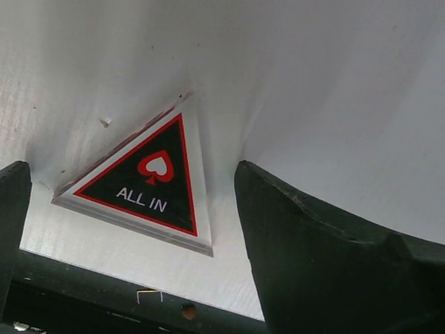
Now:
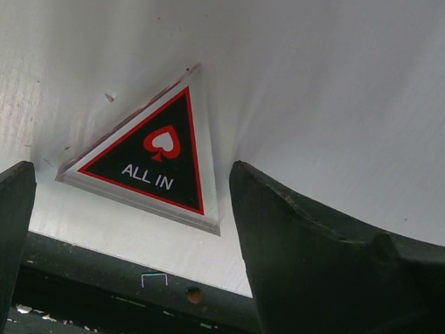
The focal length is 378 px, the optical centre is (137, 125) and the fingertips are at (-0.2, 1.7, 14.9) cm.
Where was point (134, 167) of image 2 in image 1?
[129, 190]
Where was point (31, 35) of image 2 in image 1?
[27, 63]
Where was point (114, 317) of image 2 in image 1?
[112, 333]
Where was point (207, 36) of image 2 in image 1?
[199, 64]
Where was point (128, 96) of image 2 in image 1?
[123, 122]
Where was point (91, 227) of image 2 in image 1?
[86, 248]
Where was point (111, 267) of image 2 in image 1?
[107, 285]
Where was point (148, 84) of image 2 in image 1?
[141, 111]
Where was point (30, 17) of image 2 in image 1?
[26, 45]
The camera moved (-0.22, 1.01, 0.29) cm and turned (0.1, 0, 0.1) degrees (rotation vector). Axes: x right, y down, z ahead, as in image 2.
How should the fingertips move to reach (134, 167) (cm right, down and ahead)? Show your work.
Same point in image 1: (129, 190)
Lens distortion: small
With the camera's turn undone = (129, 190) rotated by (-0.1, 0, -0.1) degrees = (129, 191)
Parallax in y = 191 − 167 = 24 px
Pixels from centre = 191 − 125 = 66 px
Depth = (focal length × move down − pixels from centre × move ahead) / parallax = (378 × 1.01 − 66 × 0.29) / 24 = (381.78 − 19.14) / 24 = 362.64 / 24 = 15.1 cm
Right of the camera = (x − centre x) × depth / focal length = (134 − 137) × 15.1 / 378 = -0.1 cm
Down from the camera = (y − centre y) × depth / focal length = (167 − 125) × 15.1 / 378 = 1.7 cm
From the fingertips = (right, down, depth) − fingertips = (-0.1, 1.7, 15.1) − (-0.2, 1.7, 14.9) = (0.1, 0.0, 0.2) cm
Between the fingers? yes
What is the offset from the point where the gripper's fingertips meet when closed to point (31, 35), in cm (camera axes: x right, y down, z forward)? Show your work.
Same point in image 1: (27, 63)
Lens distortion: small
With the camera's turn undone = (27, 63) rotated by (-0.1, 0, -0.1) degrees = (27, 64)
Parallax in y = 64 − 35 = 29 px
Pixels from centre = 64 − 125 = -61 px
Depth = (focal length × move down − pixels from centre × move ahead) / parallax = (378 × 1.01 − (-61) × 0.29) / 29 = (381.78 − (-17.69)) / 29 = 399.47 / 29 = 13.8 cm
Right of the camera = (x − centre x) × depth / focal length = (31 − 137) × 13.8 / 378 = -3.9 cm
Down from the camera = (y − centre y) × depth / focal length = (35 − 125) × 13.8 / 378 = -3.3 cm
From the fingertips = (right, down, depth) − fingertips = (-3.9, -3.3, 13.8) − (-0.2, 1.7, 14.9) = (-3.7, -5.0, -1.1) cm
Between the fingers? no
